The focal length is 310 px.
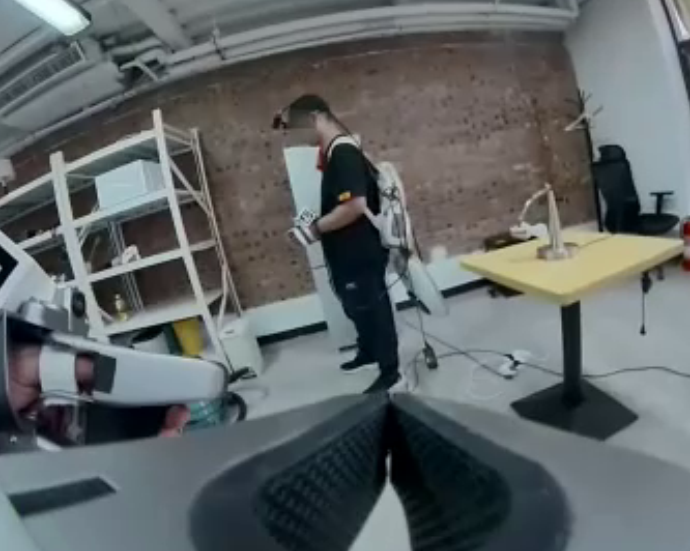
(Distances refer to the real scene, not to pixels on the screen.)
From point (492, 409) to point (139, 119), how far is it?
3.494m

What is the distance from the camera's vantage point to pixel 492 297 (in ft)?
8.429

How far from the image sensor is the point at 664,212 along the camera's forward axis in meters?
1.920

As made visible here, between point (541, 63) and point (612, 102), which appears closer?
point (612, 102)

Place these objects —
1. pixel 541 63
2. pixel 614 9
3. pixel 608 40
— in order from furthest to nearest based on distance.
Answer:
pixel 541 63, pixel 608 40, pixel 614 9

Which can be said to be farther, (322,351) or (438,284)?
(438,284)

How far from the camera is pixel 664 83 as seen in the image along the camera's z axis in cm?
147.7

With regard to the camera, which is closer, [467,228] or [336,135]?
[336,135]

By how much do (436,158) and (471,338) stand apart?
5.352 ft

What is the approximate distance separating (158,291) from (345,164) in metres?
2.387

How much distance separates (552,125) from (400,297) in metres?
2.403

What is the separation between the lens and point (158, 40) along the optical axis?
1.929 m

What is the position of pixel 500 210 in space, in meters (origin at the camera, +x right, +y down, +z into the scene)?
(1.504, -0.623, 2.725)

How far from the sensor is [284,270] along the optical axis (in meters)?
2.791

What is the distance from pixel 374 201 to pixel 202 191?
1816 millimetres

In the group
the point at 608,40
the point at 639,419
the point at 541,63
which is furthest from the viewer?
the point at 541,63

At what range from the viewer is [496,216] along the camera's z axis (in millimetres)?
2735

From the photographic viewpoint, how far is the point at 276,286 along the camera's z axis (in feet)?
9.261

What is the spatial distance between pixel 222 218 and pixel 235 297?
2.282 feet

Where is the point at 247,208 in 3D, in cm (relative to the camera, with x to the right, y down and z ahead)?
(-86.0, -57.4, 266.8)

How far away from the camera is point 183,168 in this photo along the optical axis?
8.322ft

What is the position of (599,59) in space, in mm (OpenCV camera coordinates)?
(2486, -2147, 2009)

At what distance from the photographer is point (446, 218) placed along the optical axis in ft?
8.954
